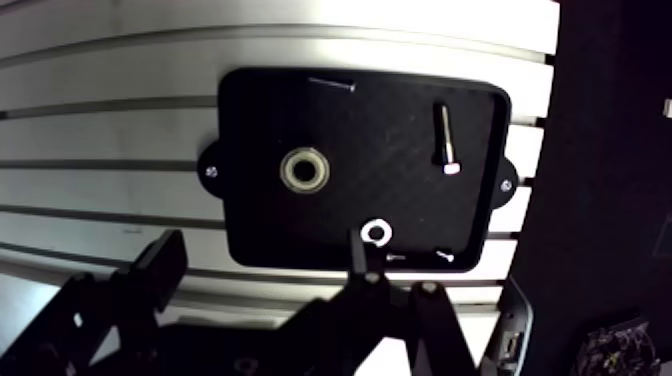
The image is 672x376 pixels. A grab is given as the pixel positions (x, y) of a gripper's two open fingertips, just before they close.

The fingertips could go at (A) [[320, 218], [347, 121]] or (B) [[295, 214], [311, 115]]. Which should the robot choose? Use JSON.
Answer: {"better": "B", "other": "slips"}

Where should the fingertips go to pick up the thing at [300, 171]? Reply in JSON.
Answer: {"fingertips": [[267, 160], [341, 175]]}

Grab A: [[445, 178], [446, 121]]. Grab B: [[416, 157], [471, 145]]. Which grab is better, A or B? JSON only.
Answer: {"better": "B", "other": "finger_hits_object"}

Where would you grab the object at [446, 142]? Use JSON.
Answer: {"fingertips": [[416, 150], [470, 137]]}

